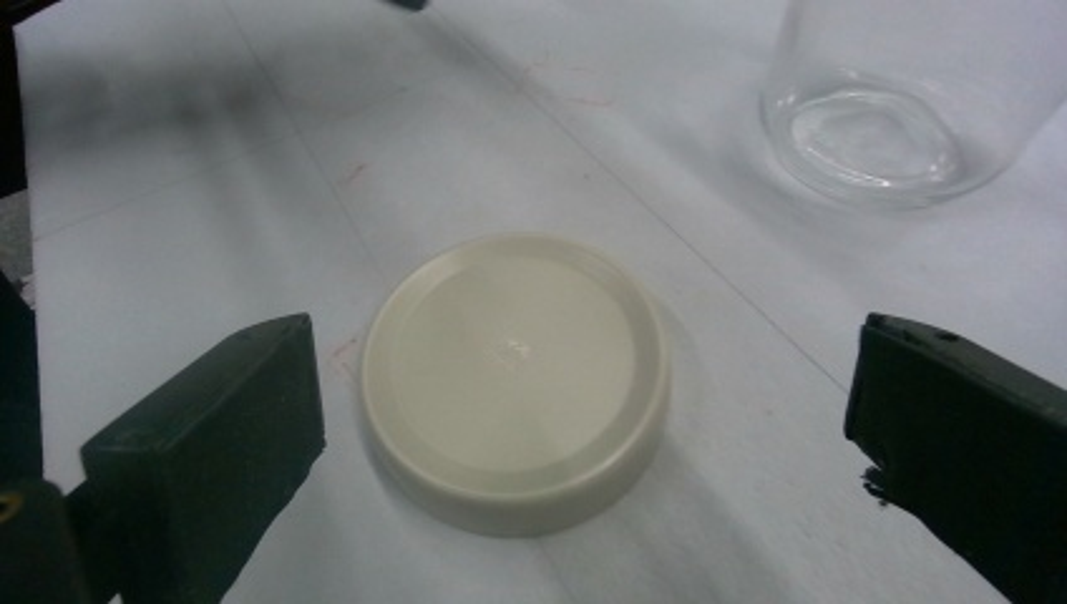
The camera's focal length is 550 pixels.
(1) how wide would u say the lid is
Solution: approx. 7.8 centimetres
